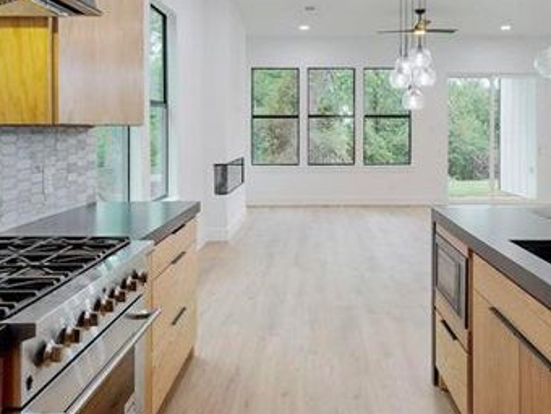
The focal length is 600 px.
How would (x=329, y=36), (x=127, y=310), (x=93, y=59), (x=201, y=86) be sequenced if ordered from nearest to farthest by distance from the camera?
(x=127, y=310)
(x=93, y=59)
(x=201, y=86)
(x=329, y=36)

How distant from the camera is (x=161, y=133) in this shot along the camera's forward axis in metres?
5.32

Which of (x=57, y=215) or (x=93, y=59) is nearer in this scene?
(x=93, y=59)

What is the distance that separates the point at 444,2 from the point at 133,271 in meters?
6.17

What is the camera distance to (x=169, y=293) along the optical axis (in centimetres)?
294

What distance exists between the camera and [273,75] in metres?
9.71

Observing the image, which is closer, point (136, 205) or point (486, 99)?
point (136, 205)

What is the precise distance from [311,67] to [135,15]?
6815 millimetres

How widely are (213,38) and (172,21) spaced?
5.14 ft

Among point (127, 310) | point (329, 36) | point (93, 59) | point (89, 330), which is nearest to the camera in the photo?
point (89, 330)

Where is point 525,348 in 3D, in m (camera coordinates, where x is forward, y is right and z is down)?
(1.80, 0.75, 0.41)

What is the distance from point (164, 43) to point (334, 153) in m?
4.91

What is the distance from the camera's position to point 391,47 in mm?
9450

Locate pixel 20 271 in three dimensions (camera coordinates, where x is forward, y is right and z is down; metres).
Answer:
(1.91, -0.75, 0.18)

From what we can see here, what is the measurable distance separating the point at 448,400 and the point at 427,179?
7.07 meters

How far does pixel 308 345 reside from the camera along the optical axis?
3.87m

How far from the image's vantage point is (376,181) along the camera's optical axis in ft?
32.2

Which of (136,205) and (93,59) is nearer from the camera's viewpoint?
(93,59)

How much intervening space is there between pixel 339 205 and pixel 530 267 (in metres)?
8.07

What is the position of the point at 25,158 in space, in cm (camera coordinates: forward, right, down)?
(280, -111, -24)

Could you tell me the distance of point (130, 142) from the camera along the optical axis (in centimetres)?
439

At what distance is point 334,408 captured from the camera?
10.0 ft

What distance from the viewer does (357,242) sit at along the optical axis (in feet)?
23.0
